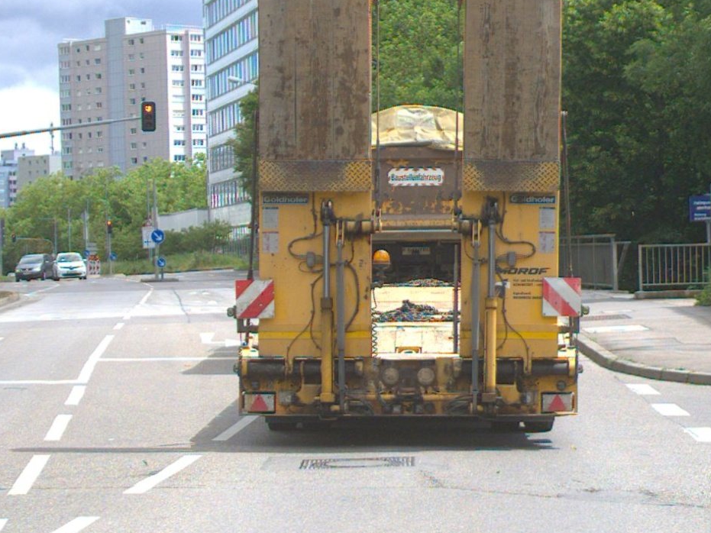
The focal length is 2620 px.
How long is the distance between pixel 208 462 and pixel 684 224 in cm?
4303

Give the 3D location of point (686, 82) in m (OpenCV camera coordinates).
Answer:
(6.89, -3.82, 54.43)

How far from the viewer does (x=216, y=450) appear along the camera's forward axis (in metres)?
19.3

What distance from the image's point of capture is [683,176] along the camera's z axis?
202 feet

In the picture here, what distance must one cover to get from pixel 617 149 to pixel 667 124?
1.53m

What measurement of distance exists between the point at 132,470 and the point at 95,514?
119 inches

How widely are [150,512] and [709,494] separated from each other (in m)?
3.59

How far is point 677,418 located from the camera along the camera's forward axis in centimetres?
2290

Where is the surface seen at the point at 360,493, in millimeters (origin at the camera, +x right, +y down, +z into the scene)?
(30, 1381, 16008)

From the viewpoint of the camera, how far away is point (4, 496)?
617 inches

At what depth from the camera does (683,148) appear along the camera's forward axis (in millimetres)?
59306

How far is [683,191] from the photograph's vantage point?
61.2m

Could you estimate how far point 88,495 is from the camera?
15733mm

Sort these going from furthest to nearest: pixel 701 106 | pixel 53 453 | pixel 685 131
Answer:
pixel 685 131
pixel 701 106
pixel 53 453

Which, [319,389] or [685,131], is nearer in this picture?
[319,389]

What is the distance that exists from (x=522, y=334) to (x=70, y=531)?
5940 millimetres

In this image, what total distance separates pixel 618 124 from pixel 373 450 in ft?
136

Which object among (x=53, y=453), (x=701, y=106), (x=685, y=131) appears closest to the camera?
(x=53, y=453)

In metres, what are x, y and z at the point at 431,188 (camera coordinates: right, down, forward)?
(0.87, -0.89, 30.05)

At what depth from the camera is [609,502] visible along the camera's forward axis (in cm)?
1551

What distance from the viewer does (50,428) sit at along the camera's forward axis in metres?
21.7

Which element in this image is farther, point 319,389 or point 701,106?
point 701,106
